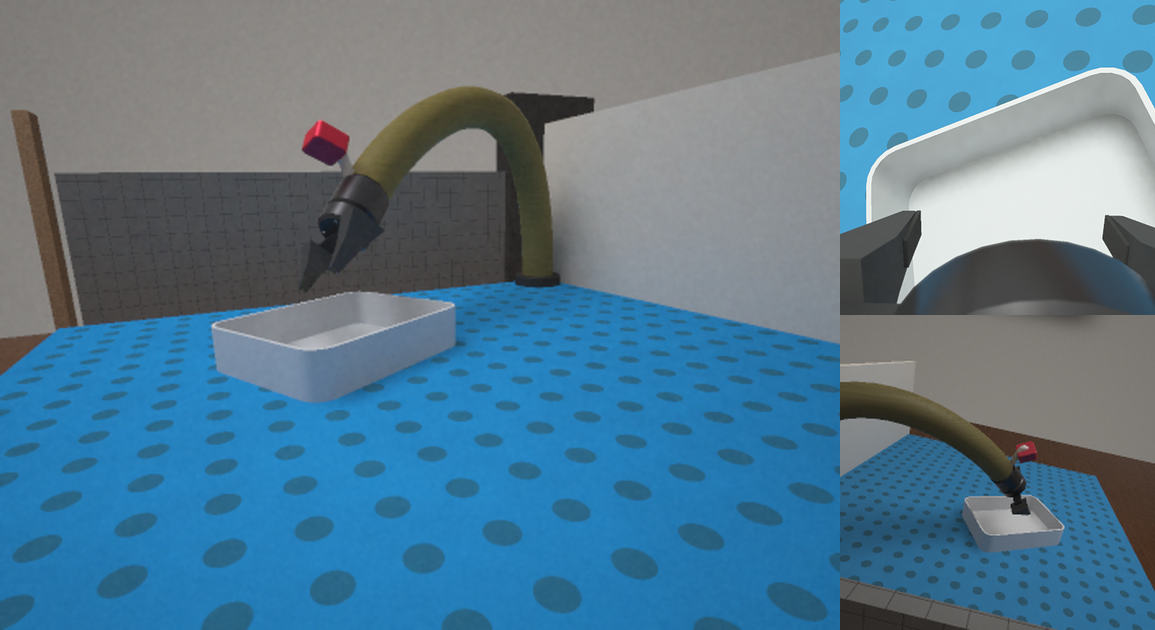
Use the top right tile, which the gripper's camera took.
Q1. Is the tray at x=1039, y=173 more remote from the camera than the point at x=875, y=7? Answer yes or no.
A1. no

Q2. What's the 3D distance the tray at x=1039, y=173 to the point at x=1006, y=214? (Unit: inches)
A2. Just about 1.4 in.

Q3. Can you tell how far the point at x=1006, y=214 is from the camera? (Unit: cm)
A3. 24.5 cm from the camera.

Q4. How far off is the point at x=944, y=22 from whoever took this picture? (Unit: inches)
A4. The depth is 14.2 in.

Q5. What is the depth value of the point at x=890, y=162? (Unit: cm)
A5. 24.9 cm from the camera.

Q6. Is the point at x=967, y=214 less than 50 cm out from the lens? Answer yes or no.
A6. yes

